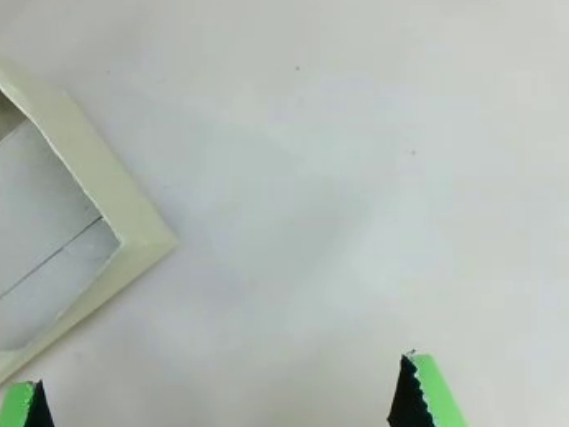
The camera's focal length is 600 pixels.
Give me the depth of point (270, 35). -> ~24.8 centimetres.
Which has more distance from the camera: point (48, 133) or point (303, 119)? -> Point (303, 119).
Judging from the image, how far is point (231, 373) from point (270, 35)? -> ~14.2 centimetres.
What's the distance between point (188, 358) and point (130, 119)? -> ~10.3 centimetres.
